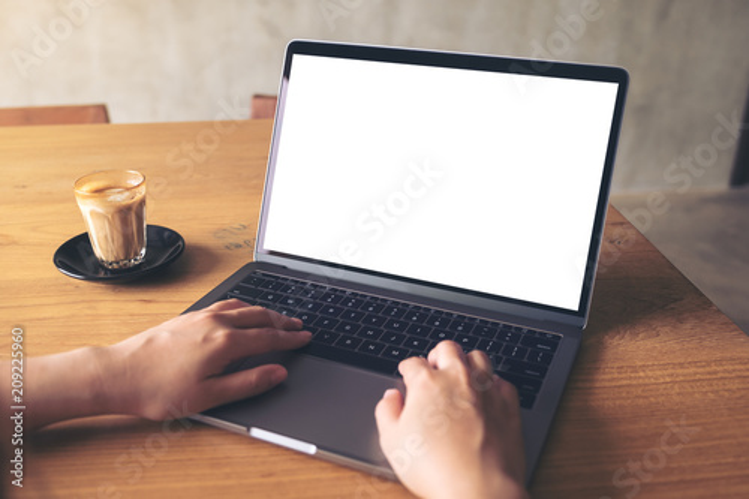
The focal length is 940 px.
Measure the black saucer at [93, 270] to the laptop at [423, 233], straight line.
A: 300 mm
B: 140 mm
A
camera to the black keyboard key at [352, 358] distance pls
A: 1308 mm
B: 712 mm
B
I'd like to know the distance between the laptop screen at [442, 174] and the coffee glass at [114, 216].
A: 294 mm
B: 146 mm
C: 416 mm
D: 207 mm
A
